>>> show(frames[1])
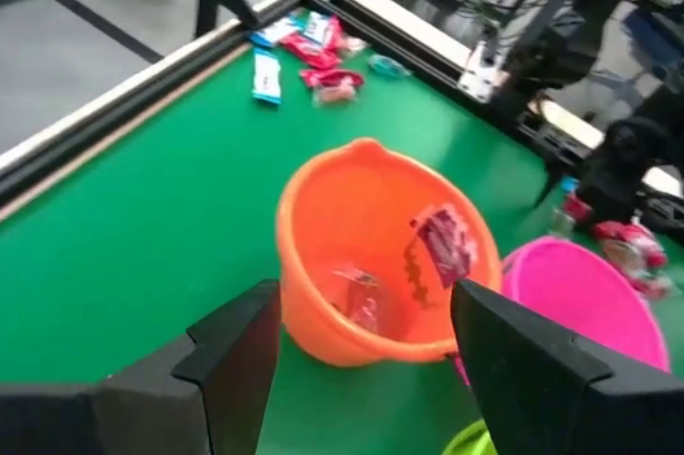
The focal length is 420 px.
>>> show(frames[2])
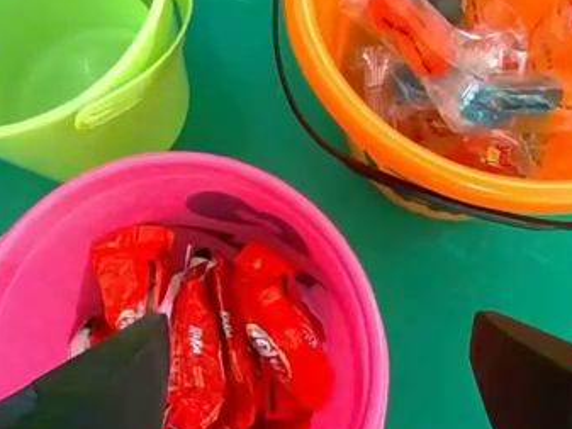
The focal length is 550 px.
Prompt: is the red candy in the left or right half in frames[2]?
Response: left

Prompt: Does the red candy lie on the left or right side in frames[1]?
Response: right

